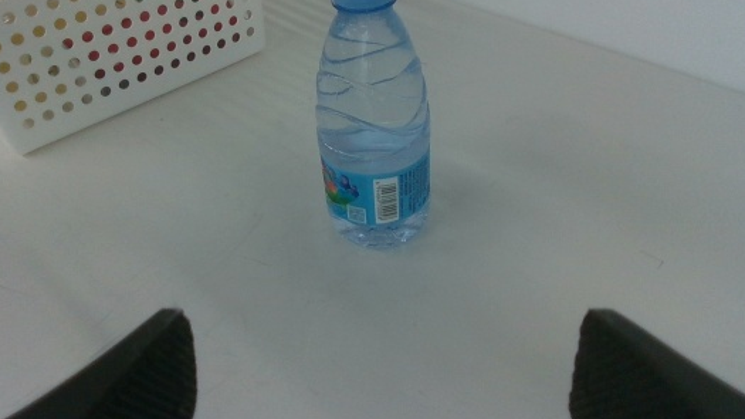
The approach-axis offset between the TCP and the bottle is 213 millimetres.
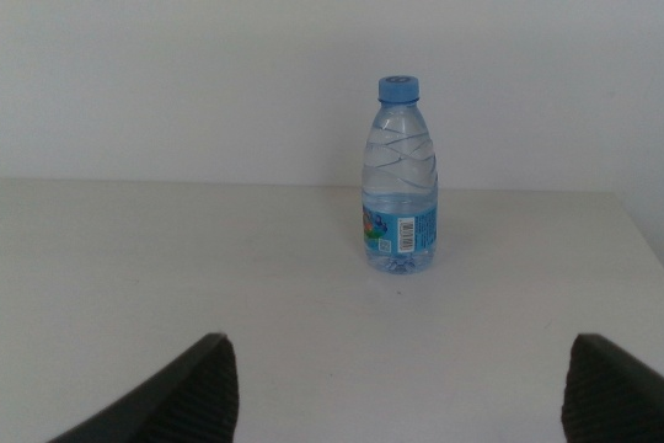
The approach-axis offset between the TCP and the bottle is 338 millimetres.
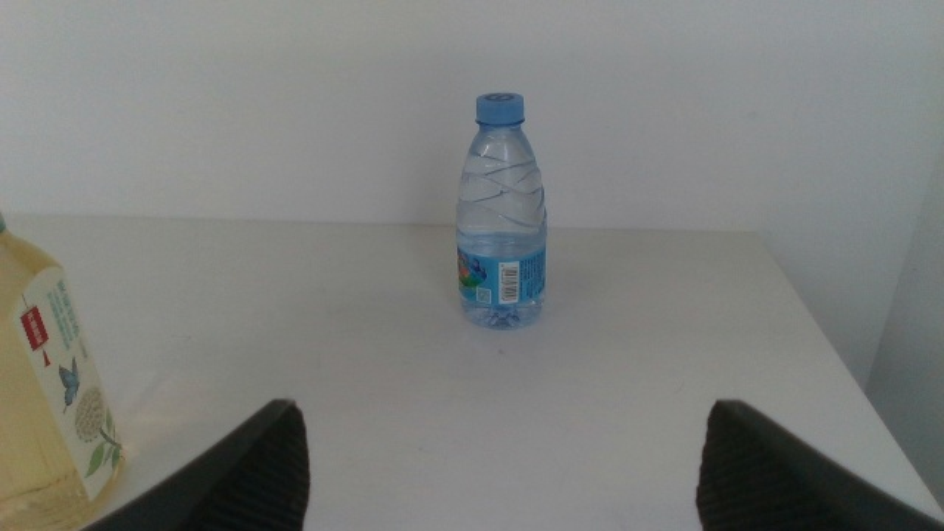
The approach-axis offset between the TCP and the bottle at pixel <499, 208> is 339 millimetres.
